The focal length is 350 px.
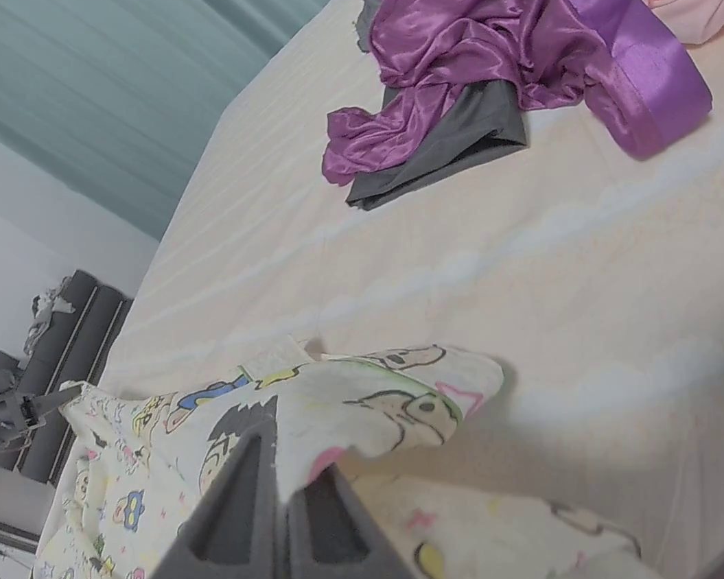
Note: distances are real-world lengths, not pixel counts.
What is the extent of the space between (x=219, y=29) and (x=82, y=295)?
1.583m

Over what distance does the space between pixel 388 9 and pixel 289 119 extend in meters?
0.308

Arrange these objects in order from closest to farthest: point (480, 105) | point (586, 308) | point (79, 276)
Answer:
1. point (586, 308)
2. point (480, 105)
3. point (79, 276)

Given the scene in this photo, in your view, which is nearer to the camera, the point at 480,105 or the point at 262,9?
the point at 480,105

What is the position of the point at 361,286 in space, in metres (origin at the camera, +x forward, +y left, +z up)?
(0.230, 0.000, 0.002)

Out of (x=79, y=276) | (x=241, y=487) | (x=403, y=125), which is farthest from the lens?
(x=79, y=276)

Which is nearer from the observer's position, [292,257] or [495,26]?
[495,26]

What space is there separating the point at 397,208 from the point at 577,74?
135 millimetres

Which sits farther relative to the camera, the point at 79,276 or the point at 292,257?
the point at 79,276

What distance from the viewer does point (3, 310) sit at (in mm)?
1345

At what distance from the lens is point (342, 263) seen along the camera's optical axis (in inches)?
9.95

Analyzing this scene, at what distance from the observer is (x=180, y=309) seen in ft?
1.416

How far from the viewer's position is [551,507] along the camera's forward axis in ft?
0.363

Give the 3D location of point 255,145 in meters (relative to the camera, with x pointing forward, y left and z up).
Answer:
(0.568, 0.179, 0.253)

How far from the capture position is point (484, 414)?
14.6 centimetres

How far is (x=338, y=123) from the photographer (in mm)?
292

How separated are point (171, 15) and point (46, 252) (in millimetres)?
1480

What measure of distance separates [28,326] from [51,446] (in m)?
0.736

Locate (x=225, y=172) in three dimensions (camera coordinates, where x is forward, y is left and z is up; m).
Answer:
(0.629, 0.260, 0.227)

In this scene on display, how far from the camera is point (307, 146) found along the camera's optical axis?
400mm

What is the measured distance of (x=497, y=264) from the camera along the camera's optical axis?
0.570 ft

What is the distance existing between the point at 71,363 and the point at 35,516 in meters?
0.937

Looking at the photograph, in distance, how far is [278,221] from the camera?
1.161 feet
